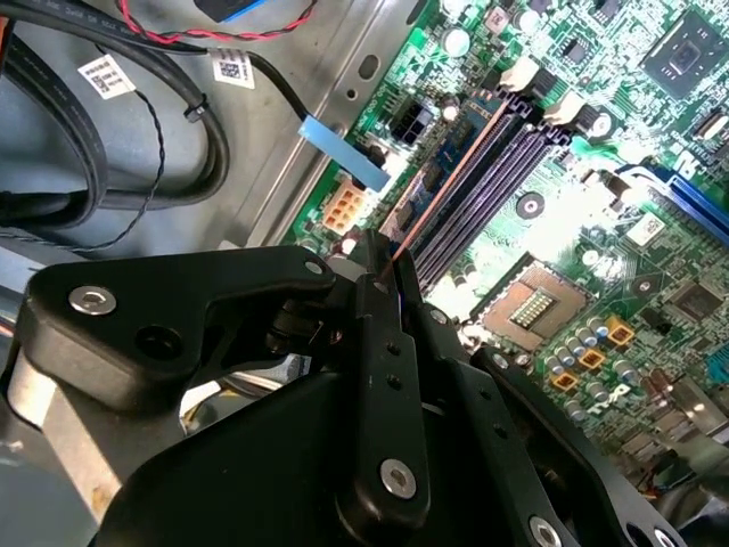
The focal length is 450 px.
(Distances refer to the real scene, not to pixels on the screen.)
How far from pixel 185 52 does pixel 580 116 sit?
0.136 meters

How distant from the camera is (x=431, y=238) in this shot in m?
0.189

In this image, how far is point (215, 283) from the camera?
87 millimetres

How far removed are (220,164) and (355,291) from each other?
0.101 meters

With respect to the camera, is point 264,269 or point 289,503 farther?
point 264,269

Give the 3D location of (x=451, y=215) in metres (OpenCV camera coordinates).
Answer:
(0.036, -0.023, 0.185)

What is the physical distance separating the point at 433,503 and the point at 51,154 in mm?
199

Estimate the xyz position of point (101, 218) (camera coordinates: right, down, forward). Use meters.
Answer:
(-0.118, -0.025, 0.202)

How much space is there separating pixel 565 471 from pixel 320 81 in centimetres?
15.3

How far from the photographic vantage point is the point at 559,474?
91 mm

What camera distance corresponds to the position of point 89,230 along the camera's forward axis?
0.671 feet

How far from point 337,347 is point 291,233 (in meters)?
0.098

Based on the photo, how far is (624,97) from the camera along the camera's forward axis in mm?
167

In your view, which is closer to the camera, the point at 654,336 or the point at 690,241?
the point at 690,241

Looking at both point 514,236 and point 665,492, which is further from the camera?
point 665,492

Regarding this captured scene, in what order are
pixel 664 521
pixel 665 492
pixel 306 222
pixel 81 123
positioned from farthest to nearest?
pixel 665 492
pixel 306 222
pixel 81 123
pixel 664 521

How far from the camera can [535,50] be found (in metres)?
0.158

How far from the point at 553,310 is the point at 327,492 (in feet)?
0.592

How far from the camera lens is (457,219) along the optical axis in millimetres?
187

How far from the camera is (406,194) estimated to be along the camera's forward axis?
181 mm

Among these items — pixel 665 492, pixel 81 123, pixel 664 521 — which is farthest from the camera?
pixel 665 492

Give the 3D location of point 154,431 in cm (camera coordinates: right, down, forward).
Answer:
(-3.0, 2.3, 6.5)

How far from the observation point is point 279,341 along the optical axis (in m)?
0.108
